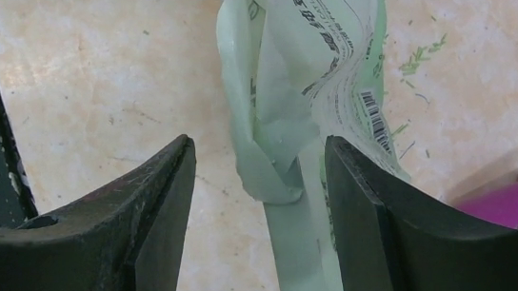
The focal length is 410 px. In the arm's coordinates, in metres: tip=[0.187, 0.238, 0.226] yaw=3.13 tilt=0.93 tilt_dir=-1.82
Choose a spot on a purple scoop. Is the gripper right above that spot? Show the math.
Purple scoop: at (504, 207)
Going straight down, the gripper lands at: (262, 144)
Offset right in the image ≈ 0.285 m
Offset up in the image ≈ -0.086 m
Image right, in the arm's axes = (cos(yaw), sin(yaw)) = (cos(3.13), sin(3.13)) = (-1.000, 0.012)
Image up, in the arm's axes = (-sin(yaw), cos(yaw)) = (-0.012, -1.000)
Move = offset right × image right + offset up × image up = 0.285 × (-1.000, 0.012) + (-0.086) × (-0.012, -1.000) = (-0.284, 0.089) m
New position = tip + move = (0.187, 0.238) + (-0.284, 0.089) = (-0.097, 0.327) m
Distance to move = √((-0.284)² + 0.089²) = 0.298 m
Lined up (within 0.02 m)? 0.298 ≥ 0.02, so no
